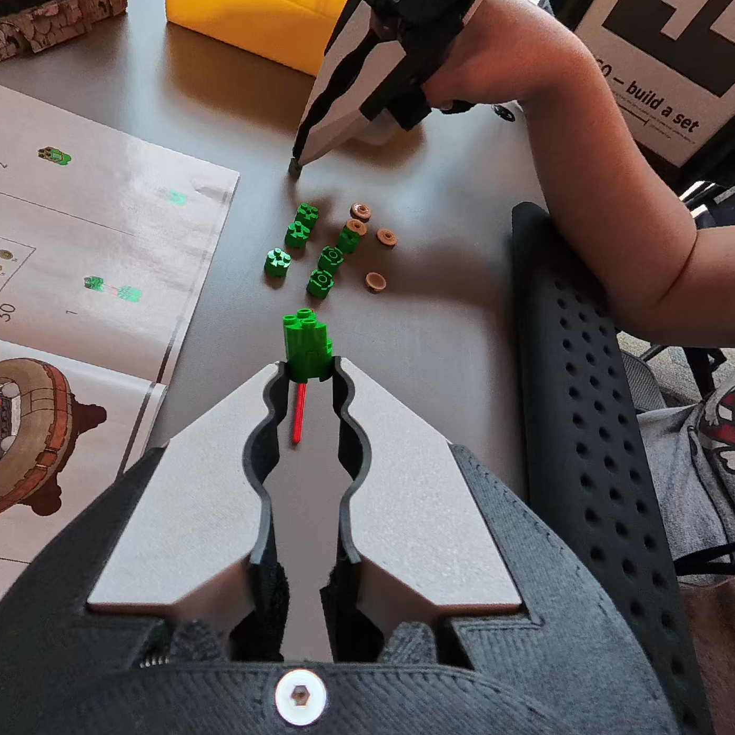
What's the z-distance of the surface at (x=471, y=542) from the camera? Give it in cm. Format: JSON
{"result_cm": 7.4}
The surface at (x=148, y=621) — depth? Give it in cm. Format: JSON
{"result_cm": 5.6}
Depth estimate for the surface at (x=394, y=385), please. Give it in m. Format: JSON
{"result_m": 0.279}
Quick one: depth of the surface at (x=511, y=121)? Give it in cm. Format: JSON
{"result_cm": 59.4}
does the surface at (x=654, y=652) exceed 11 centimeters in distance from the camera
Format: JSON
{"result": true}
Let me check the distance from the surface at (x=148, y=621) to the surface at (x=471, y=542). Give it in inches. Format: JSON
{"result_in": 2.1}
